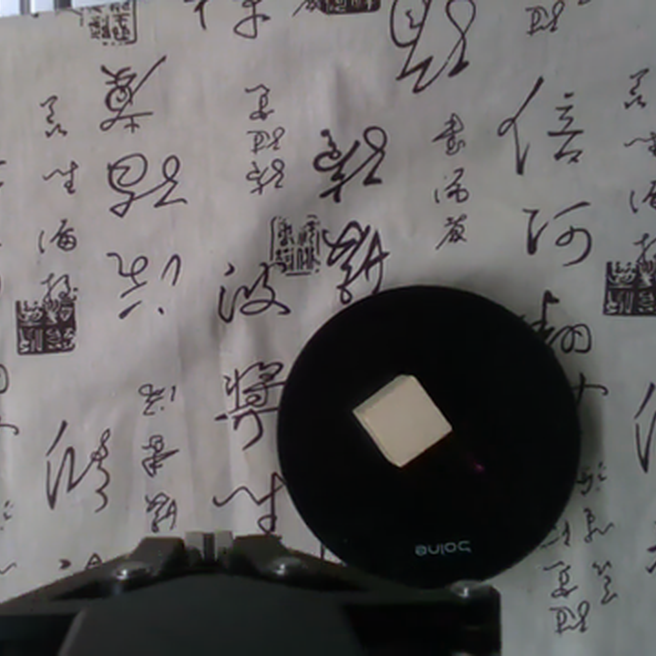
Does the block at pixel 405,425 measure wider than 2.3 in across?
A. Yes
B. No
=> B. No
